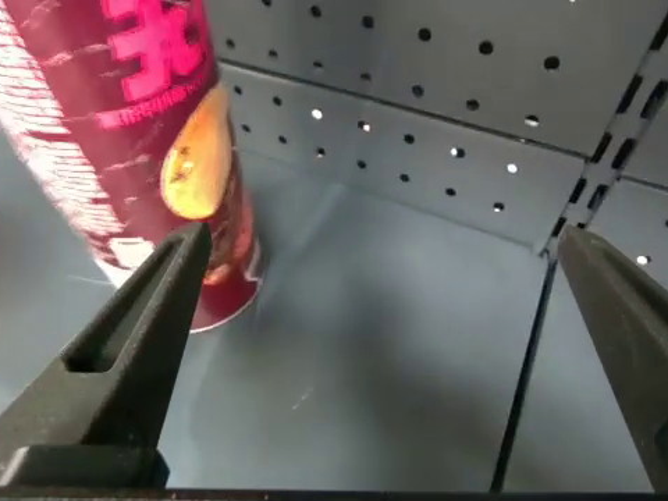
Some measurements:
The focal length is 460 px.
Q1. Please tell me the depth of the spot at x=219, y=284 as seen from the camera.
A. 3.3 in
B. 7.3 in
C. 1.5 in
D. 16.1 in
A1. B

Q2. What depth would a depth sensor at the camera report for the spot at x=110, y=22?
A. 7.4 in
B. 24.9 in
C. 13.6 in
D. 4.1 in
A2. D

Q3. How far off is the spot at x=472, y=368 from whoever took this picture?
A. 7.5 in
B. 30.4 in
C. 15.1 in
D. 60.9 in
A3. A

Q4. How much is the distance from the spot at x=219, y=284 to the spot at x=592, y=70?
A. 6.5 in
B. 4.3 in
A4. A

